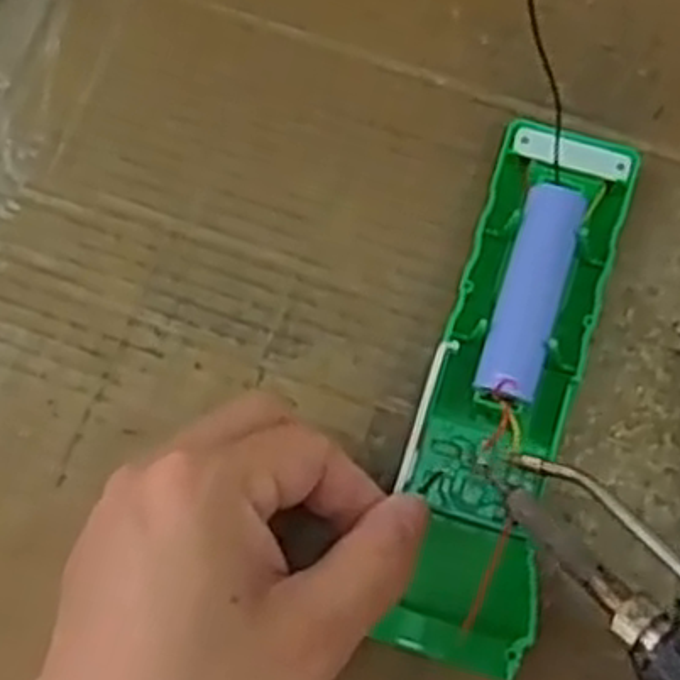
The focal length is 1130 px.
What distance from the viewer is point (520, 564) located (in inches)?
12.29

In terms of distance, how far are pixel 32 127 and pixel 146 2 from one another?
0.056 metres

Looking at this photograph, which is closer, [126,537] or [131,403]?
[126,537]

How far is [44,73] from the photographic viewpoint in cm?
37.4

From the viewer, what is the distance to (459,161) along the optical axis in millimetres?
358

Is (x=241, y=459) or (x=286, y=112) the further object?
(x=286, y=112)

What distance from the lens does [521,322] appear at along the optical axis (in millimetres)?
320

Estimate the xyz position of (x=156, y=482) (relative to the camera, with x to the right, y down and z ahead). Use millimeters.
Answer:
(-43, 33, 270)

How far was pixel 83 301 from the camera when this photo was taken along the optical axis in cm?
36.0

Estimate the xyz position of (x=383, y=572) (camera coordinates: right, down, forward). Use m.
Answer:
(0.011, 0.058, 0.284)

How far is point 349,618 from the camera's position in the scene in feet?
0.905

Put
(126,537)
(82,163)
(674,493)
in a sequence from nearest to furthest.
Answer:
1. (126,537)
2. (674,493)
3. (82,163)

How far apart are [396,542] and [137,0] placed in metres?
0.203

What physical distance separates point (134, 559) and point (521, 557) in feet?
0.358

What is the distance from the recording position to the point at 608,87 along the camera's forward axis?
1.162 feet

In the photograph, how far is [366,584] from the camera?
0.280 meters

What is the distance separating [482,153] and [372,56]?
0.162ft

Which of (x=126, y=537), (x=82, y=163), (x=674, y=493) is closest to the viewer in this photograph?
(x=126, y=537)

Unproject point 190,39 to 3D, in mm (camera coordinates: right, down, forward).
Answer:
(-50, -100, 373)

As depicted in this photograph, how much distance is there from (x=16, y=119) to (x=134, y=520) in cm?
16.4

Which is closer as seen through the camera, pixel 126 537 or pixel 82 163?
pixel 126 537

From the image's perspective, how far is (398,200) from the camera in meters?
0.359

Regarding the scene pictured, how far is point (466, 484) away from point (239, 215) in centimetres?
11.4
